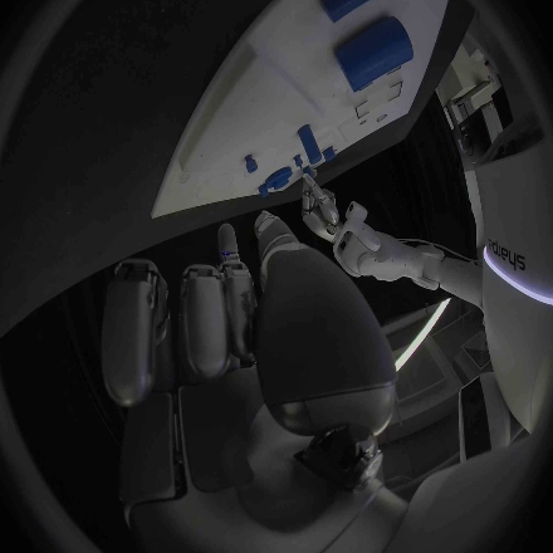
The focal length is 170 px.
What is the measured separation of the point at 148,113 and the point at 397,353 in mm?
2409

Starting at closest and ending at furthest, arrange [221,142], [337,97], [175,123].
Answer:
[175,123] < [221,142] < [337,97]

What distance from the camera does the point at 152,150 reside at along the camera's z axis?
106 mm

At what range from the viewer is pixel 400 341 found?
5.813 feet

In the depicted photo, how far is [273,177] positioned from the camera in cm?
31.4

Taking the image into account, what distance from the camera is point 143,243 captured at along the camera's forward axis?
262 millimetres

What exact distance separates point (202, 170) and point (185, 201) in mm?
93

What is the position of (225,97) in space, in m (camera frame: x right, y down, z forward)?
(-0.033, -0.097, 0.085)

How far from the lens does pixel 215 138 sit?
117mm

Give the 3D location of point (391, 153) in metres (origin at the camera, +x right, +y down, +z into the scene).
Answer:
(0.981, -0.803, 1.086)

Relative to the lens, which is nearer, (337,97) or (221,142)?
(221,142)

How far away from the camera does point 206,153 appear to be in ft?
0.424

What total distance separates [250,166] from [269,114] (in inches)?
2.32

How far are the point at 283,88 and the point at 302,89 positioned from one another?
4.4 centimetres

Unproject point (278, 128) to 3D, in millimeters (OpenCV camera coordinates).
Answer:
(4, -124, 150)

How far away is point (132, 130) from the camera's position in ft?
0.248

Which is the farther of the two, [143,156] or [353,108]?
[353,108]

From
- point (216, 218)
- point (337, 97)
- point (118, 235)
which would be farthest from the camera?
point (216, 218)

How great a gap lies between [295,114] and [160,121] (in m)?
0.126

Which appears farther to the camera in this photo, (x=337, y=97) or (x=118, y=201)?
(x=337, y=97)

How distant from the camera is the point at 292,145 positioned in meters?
0.201

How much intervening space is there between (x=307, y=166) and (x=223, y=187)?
22.0cm

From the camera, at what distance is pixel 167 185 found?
15.6cm
